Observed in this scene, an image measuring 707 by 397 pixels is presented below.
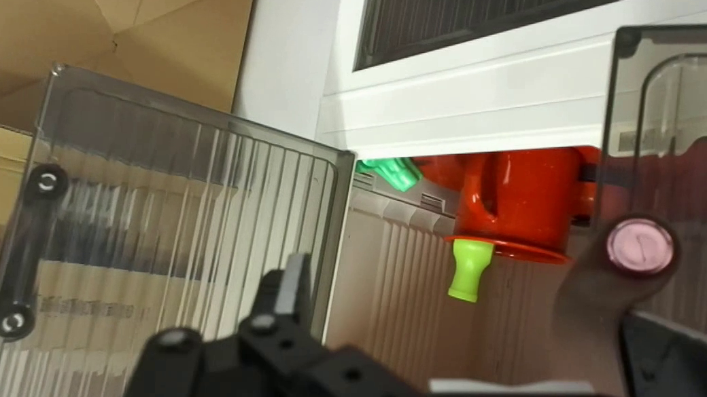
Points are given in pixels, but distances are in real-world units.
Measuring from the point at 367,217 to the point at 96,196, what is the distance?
21.9 cm

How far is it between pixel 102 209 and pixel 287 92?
90.2 cm

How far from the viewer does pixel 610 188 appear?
21.2cm

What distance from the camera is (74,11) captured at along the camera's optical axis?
3.373 feet

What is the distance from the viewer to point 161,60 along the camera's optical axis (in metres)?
1.140

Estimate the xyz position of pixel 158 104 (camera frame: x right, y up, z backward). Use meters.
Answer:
(-0.117, 0.057, -0.302)

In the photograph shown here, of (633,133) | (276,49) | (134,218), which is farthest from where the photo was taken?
(276,49)

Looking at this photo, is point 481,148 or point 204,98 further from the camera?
point 204,98

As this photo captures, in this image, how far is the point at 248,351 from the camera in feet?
0.355

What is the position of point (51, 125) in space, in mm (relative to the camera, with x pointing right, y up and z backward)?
(-165, 40, -274)

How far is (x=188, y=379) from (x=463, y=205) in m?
0.292

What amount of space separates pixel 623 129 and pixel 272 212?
0.218m

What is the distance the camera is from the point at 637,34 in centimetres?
21.1

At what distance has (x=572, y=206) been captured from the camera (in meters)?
0.372

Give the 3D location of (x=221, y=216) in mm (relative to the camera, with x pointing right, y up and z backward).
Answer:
(-86, -12, -326)

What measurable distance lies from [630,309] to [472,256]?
23.2 centimetres

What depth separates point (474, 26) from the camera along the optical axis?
0.916 ft

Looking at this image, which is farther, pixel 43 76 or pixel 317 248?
pixel 43 76

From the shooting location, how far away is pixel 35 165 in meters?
0.269

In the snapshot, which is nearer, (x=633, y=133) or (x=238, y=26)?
(x=633, y=133)

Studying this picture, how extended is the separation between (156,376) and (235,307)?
9.56 inches

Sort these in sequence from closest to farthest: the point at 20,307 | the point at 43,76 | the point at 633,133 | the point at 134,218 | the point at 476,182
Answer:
1. the point at 633,133
2. the point at 20,307
3. the point at 134,218
4. the point at 476,182
5. the point at 43,76

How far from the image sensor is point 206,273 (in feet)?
1.051
